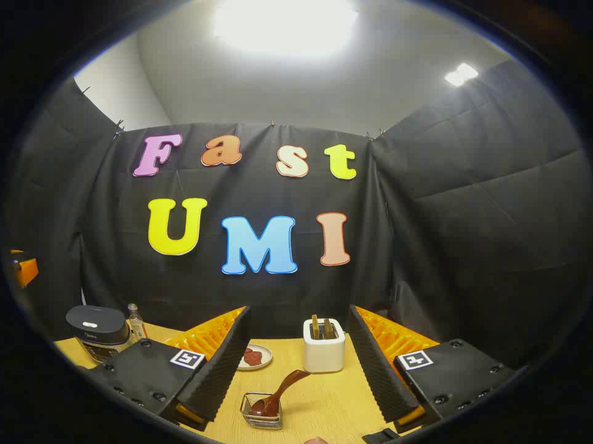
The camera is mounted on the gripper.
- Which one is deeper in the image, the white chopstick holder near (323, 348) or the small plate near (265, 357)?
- The small plate
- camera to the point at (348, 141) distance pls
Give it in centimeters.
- 128.1 centimeters
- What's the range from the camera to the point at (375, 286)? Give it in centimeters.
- 97.2 centimeters
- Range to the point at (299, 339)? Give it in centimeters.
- 73.8 centimeters
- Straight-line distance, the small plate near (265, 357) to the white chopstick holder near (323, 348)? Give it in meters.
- 0.266 meters
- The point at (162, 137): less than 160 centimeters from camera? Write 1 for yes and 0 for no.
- 1
